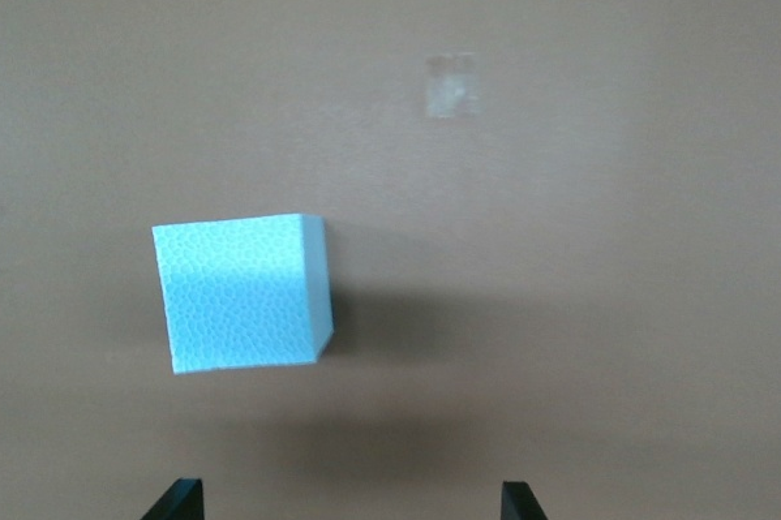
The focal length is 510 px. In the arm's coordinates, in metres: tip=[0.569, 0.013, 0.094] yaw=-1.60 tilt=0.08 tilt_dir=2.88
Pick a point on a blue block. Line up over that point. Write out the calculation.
Blue block: pixel (244, 280)
Going straight down, the gripper lands at: (369, 390)
Gap right in the picture ~ -0.040 m
Gap up in the picture ~ 0.067 m
Picture right, in the arm's axes = (cos(yaw), sin(yaw)) = (cos(-1.60), sin(-1.60)) = (-0.029, -1.000)
Picture up, in the arm's axes = (-sin(yaw), cos(yaw)) = (1.000, -0.029)
Move = gap right * picture right + gap up * picture up = -0.040 * (-0.029, -1.000) + 0.067 * (1.000, -0.029) = (0.068, 0.038) m
Goal = tip + move = (0.569, 0.013) + (0.068, 0.038) = (0.637, 0.051) m
Distance to move = sqrt(0.068**2 + 0.038**2) = 0.078 m
Lined up already (within 0.02 m)? 0.078 >= 0.02, so no
